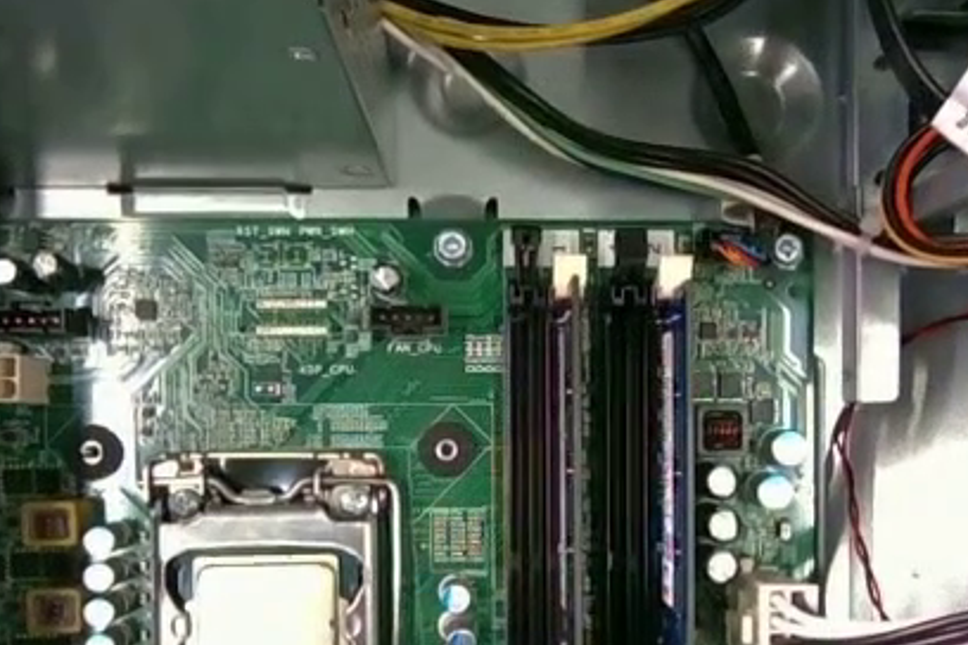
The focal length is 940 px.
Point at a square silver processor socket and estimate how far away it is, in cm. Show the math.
Position in the image: (269, 612)
Endpoints: (189, 635), (341, 629)
Size in pixels = sqrt((341 - 189)^2 + (635 - 629)^2) = 152 px
Physical size ≈ 3.2 cm
Distance = focal length * physical size / size in pixels = 940 * 3.2 / 152 = 19.8 cm
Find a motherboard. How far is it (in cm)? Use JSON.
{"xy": [221, 558], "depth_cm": 19.6}
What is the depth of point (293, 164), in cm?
19.1
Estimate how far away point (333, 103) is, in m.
0.155
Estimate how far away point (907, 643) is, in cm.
16.4
